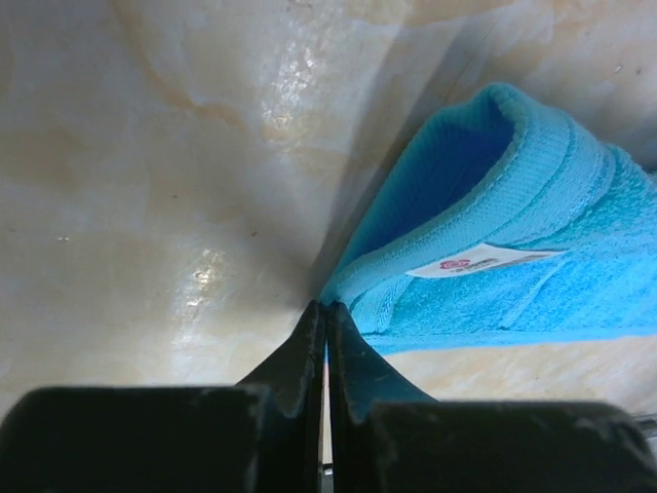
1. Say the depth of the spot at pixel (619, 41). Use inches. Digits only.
4.8
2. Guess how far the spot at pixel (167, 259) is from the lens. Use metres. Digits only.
0.119
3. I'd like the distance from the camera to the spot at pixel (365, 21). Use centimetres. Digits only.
9.3
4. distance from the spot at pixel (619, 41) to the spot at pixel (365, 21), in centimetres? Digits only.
7.8
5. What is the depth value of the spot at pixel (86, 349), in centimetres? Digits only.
13.2
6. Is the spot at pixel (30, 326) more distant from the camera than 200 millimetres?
No.
